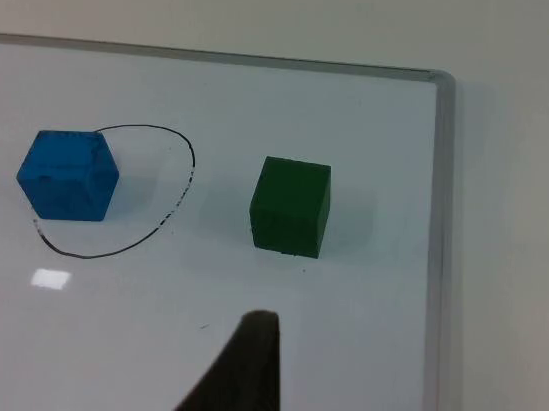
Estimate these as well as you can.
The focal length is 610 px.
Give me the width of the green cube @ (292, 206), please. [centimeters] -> Just about 5.6 centimeters.
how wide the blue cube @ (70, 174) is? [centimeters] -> Roughly 7.5 centimeters.
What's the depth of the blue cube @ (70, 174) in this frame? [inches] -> Looks like 16.9 inches.
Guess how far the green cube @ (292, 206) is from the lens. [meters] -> Its depth is about 0.405 meters.
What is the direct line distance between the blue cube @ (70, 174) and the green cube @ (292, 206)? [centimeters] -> It comes to 15.9 centimeters.
